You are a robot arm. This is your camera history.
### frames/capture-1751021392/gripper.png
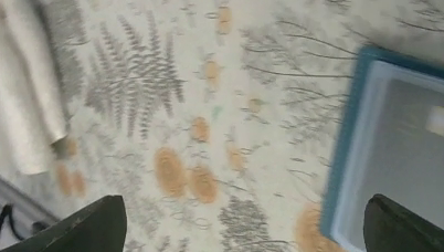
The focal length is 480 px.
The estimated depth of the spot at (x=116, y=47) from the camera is 39.6 cm.
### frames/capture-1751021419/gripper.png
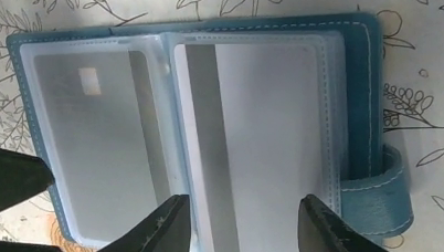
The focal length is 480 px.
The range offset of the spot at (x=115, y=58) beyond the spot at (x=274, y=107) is 2.8 cm.
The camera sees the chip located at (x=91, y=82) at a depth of 18.9 cm.
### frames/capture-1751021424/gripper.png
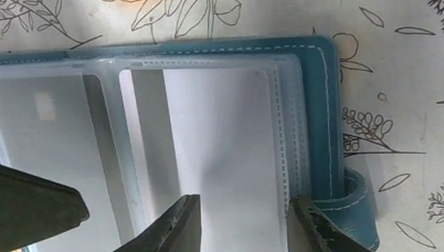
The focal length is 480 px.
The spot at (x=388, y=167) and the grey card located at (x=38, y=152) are 13.3 cm apart.
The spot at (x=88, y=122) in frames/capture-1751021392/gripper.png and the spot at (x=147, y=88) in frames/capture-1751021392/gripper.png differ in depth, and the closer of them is the spot at (x=147, y=88) in frames/capture-1751021392/gripper.png.
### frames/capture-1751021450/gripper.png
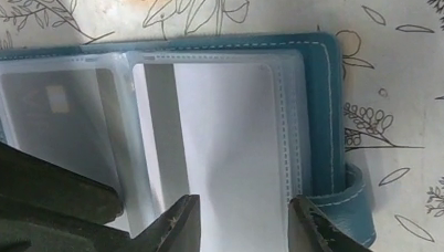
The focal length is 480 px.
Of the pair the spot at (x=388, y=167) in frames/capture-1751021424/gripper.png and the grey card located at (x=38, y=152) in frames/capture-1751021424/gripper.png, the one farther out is the grey card located at (x=38, y=152) in frames/capture-1751021424/gripper.png.
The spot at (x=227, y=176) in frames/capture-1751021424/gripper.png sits 15.4 cm from the camera.
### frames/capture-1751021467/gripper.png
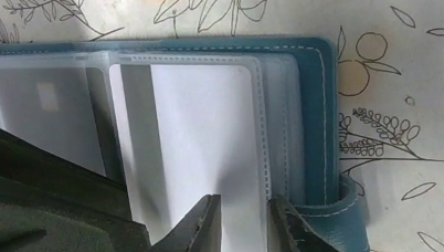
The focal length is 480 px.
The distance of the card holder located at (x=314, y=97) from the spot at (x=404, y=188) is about 3.8 cm.
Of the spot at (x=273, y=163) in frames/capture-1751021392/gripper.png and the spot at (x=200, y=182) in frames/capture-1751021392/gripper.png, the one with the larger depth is the spot at (x=200, y=182) in frames/capture-1751021392/gripper.png.
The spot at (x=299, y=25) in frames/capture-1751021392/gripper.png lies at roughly 25.0 cm from the camera.
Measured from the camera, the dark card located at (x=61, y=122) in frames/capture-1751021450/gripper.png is 19.2 cm away.
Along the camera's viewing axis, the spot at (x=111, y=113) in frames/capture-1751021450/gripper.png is 18.0 cm out.
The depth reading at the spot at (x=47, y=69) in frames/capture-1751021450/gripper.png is 18.8 cm.
